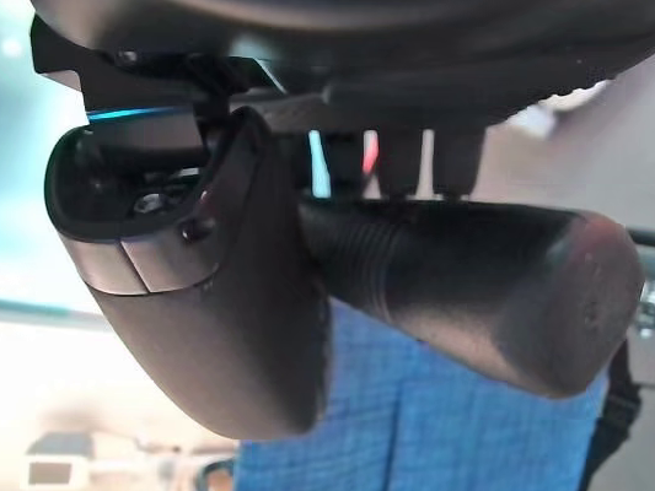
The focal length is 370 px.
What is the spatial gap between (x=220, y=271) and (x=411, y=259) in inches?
1.65

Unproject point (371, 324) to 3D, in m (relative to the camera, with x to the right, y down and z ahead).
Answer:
(0.020, 0.036, 0.166)

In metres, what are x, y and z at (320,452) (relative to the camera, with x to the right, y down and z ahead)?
(-0.003, 0.089, 0.159)

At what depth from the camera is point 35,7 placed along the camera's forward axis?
0.05m

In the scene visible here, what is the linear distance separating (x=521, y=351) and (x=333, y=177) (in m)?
0.07

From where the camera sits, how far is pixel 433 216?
85 mm

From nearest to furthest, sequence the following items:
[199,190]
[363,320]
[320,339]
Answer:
[199,190] < [320,339] < [363,320]

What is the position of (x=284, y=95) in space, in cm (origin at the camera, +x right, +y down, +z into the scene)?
(-0.8, -2.8, 7.1)

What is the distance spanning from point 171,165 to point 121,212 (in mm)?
11

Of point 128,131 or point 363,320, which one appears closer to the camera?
point 128,131

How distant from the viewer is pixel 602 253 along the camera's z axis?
70 millimetres

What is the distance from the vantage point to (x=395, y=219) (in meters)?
0.09

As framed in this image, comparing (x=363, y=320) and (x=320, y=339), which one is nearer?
(x=320, y=339)

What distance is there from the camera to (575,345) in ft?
0.22

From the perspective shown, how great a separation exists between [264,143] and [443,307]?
0.158 ft

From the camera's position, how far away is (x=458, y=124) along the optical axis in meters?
0.08

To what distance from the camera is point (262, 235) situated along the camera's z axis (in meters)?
0.07

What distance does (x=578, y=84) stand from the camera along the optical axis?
61 mm

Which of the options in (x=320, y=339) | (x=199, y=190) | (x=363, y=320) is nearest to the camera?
(x=199, y=190)

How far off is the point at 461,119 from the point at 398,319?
1.80 inches

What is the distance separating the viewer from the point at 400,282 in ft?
0.28

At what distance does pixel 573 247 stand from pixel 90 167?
87mm
